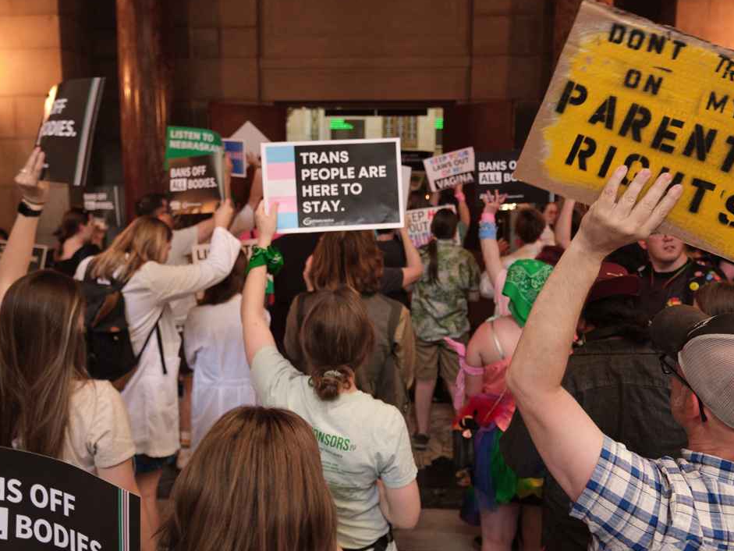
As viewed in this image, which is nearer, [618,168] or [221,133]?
[618,168]

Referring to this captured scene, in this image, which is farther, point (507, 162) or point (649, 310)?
point (507, 162)

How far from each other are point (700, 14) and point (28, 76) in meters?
7.76

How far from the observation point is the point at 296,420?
1.40m

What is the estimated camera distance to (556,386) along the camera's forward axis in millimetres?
1333

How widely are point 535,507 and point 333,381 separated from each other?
1.50 m

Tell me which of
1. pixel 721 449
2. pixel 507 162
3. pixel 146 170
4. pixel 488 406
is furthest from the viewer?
pixel 146 170

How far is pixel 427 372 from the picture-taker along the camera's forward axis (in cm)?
536

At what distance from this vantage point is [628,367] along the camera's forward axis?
7.07 feet

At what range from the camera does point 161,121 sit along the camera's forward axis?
8.03 metres

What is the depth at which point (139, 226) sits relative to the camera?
3441 mm

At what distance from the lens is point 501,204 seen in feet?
16.9

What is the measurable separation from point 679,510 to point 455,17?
803 cm

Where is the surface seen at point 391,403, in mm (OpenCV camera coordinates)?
(118, 619, 3423)

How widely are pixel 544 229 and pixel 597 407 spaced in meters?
3.49

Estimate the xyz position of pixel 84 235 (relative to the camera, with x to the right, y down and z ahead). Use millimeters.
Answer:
(-2153, -307, 5394)

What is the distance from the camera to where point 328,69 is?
866 centimetres

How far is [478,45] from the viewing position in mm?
8453

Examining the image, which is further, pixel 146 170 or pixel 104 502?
pixel 146 170

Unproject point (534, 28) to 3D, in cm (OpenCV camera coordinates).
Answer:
(201, -296, 836)

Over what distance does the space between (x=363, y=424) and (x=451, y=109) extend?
6982 millimetres

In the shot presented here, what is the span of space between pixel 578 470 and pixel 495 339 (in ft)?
5.27

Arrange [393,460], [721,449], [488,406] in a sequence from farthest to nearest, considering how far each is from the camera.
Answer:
[488,406] → [393,460] → [721,449]
